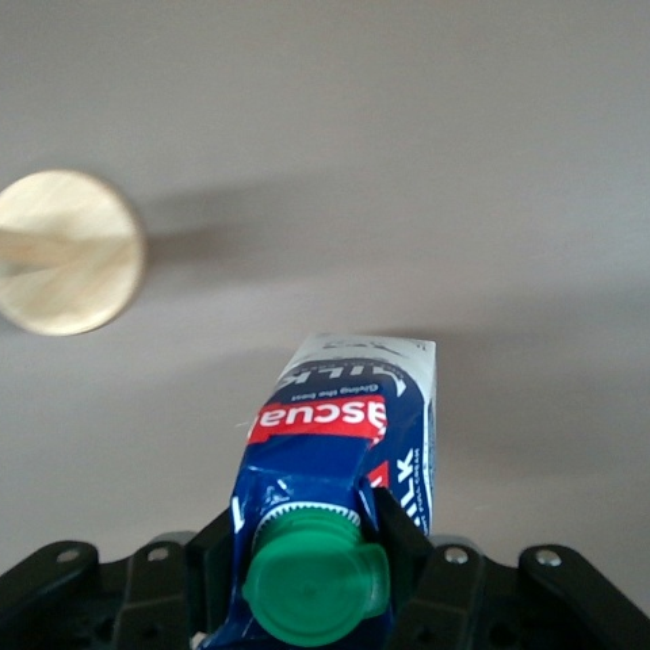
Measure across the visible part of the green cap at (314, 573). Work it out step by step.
True span ≈ 2.9 cm
Endpoints: (252, 612), (365, 543)
Span in pixels = √((365 - 252)² + (612 - 543)²) = 132 px
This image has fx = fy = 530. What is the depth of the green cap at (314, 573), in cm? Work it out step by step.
Distance from the camera = focal length × true span / span in pixels = 530 × 2.9 / 132 = 11.6 cm
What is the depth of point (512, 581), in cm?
10.5
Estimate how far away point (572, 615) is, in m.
0.093
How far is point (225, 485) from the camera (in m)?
0.416
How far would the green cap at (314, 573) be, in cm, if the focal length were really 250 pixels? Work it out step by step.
Distance from the camera = focal length × true span / span in pixels = 250 × 2.9 / 132 = 5.5 cm
